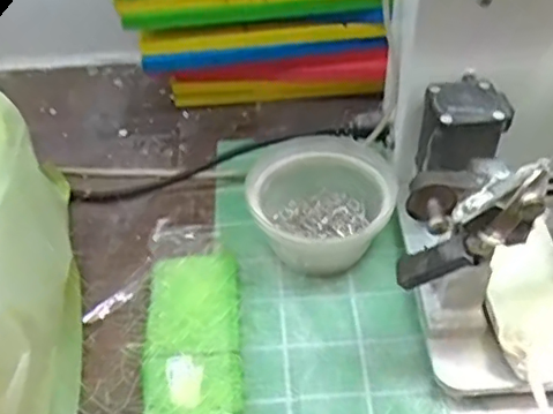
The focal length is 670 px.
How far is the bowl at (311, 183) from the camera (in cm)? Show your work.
Endpoints: (245, 197), (397, 197)
True span: about 10.6 cm
Apparent span = 397 - 245 = 152 px
Depth = focal length * true span / apparent span = 670 * 10.6 / 152 = 46.7 cm
